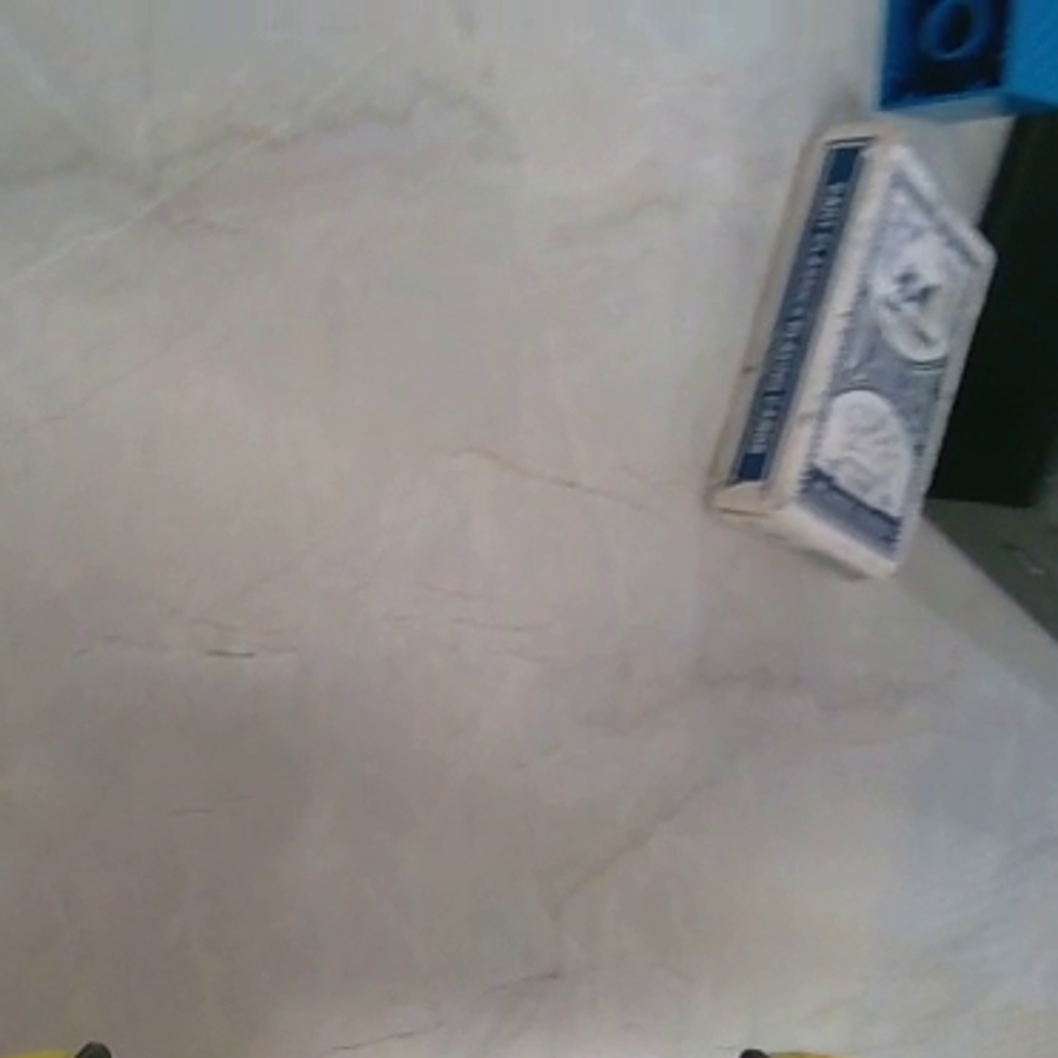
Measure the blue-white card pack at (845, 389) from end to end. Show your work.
Actual span ≈ 9.2 cm
Edges: (800, 543), (915, 155)
Apparent span = sqrt((915 - 800)^2 + (543 - 155)^2) = 405 px
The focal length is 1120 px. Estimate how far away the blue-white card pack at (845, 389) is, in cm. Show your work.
Depth = focal length * actual span / apparent span = 1120 * 9.2 / 405 = 25.4 cm
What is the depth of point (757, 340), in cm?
26.0
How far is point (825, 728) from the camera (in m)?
0.327
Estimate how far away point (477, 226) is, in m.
0.201
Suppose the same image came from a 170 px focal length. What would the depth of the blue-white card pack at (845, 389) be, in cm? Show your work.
Depth = focal length * actual span / apparent span = 170 * 9.2 / 405 = 3.9 cm
